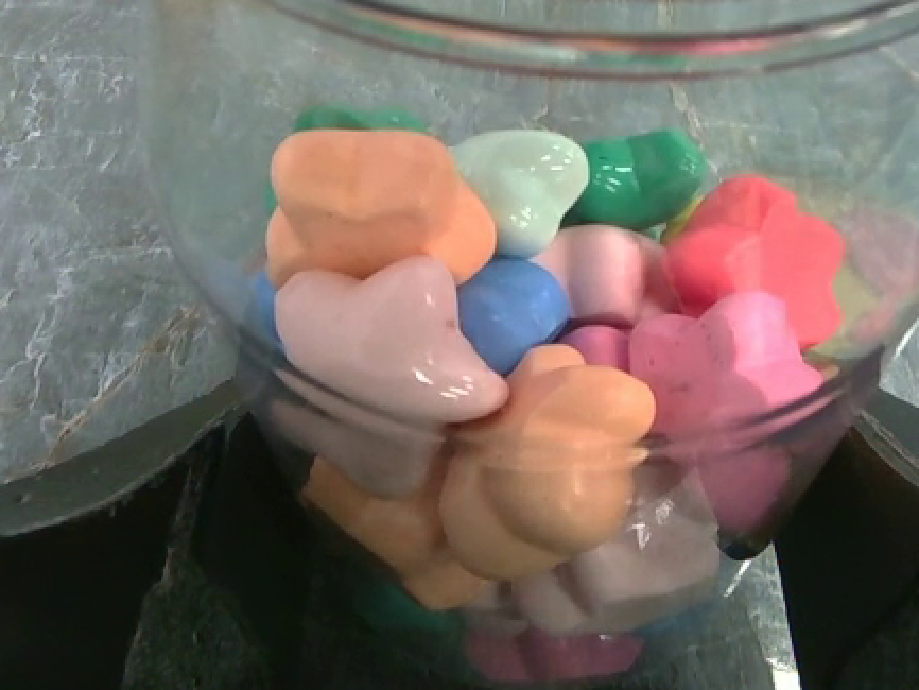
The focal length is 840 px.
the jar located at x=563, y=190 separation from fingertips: 6 centimeters.
